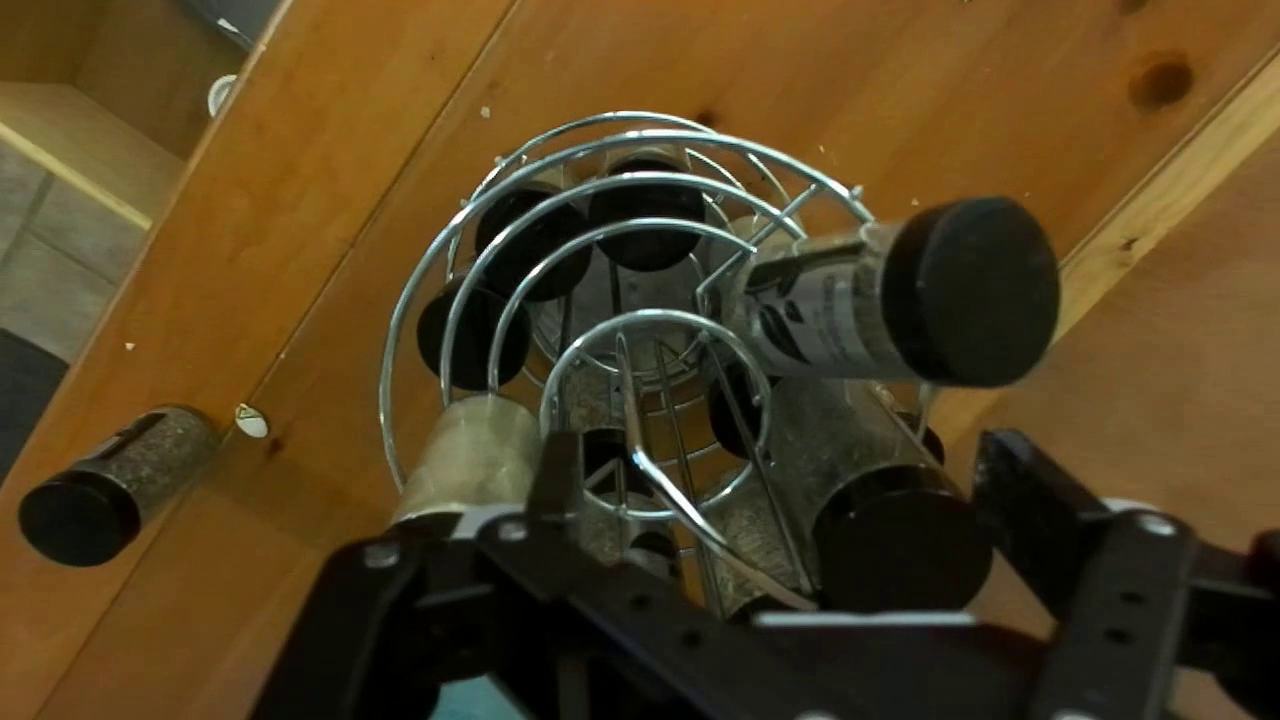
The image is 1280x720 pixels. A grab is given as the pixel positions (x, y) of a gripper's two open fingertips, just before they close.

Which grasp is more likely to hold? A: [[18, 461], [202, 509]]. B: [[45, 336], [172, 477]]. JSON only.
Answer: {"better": "A", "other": "finger_hits_object"}

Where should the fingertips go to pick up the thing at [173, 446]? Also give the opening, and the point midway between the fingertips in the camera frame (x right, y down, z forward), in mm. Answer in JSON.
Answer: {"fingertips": [[51, 444], [169, 538]], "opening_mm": 65, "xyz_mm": [-249, 59, 343]}

